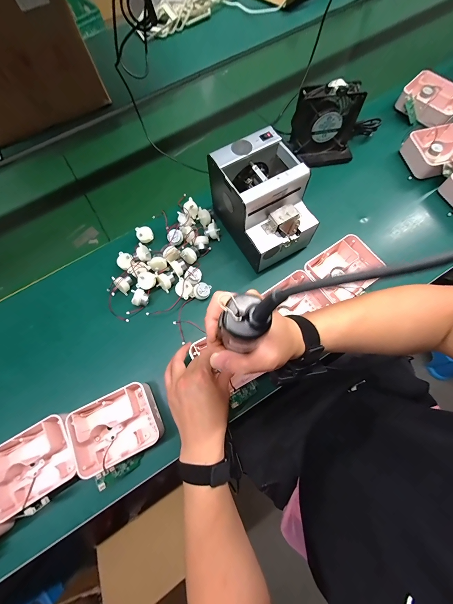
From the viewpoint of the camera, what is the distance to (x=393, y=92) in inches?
23.17

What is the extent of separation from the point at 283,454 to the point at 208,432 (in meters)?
0.250

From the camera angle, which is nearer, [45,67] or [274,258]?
[274,258]

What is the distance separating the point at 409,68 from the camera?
2.502 feet

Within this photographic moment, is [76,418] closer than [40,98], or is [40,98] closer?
[76,418]

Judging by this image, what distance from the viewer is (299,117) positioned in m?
0.503

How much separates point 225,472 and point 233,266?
348mm

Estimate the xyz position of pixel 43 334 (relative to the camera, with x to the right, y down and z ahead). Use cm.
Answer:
(-37.7, 6.8, 50.8)

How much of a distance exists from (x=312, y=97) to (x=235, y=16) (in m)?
0.681

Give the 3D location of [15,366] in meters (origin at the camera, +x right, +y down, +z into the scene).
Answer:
(-0.405, 0.124, 0.473)

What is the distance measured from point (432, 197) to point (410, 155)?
0.107 m

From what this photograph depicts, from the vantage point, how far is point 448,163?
0.513m

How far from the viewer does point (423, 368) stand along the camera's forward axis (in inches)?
20.41

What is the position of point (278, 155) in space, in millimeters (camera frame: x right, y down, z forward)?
(91, -258, 434)

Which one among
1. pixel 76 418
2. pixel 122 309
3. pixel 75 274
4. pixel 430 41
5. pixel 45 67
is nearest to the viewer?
pixel 76 418

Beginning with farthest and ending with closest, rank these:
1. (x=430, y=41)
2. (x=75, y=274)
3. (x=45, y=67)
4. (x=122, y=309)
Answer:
1. (x=430, y=41)
2. (x=45, y=67)
3. (x=75, y=274)
4. (x=122, y=309)

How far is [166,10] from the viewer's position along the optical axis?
81.7cm

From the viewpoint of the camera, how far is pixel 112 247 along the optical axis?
541mm

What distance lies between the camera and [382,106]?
0.607 meters

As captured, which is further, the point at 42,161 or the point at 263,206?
the point at 42,161

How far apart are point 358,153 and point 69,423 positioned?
82.2cm

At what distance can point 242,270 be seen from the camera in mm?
503

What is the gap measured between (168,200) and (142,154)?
13.7 centimetres
